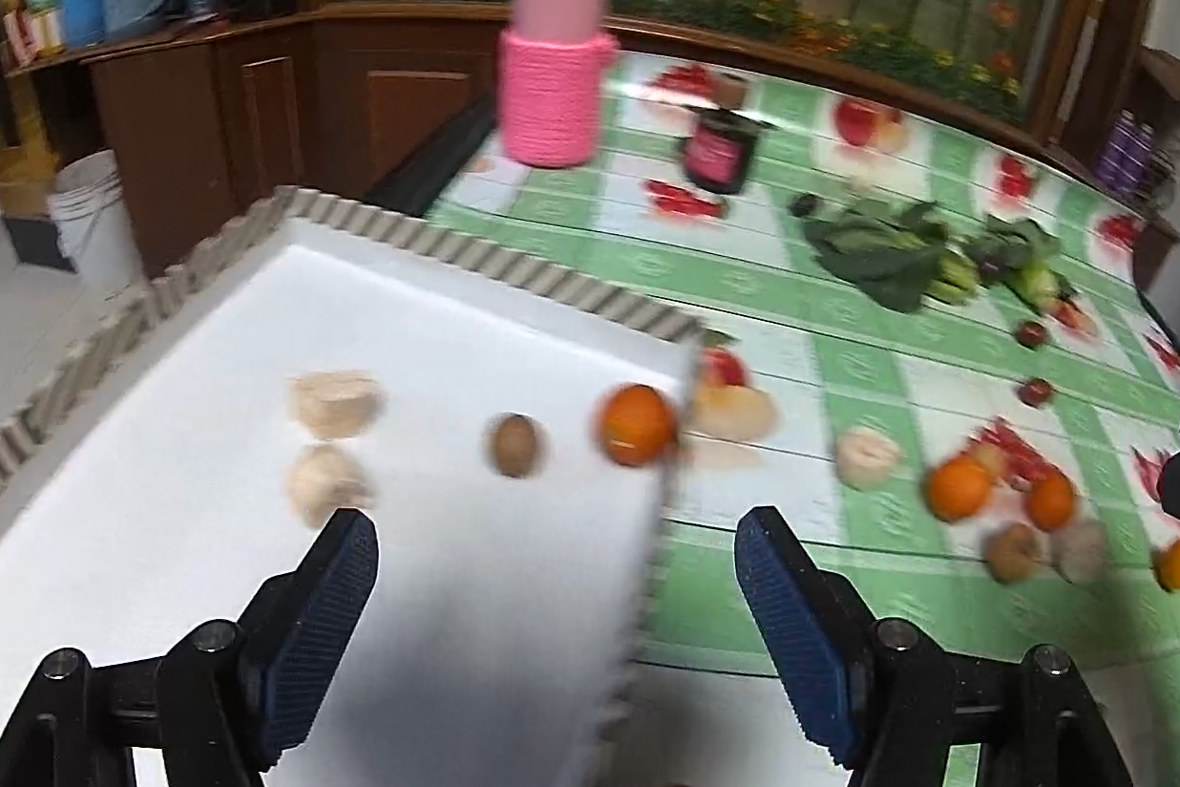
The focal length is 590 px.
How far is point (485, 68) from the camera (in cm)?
114.3
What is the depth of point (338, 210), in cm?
27.4
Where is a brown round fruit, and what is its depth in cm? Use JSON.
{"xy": [516, 446], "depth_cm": 20.9}
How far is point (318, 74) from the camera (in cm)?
117.6
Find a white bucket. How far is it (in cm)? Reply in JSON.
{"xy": [87, 208], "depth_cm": 122.0}
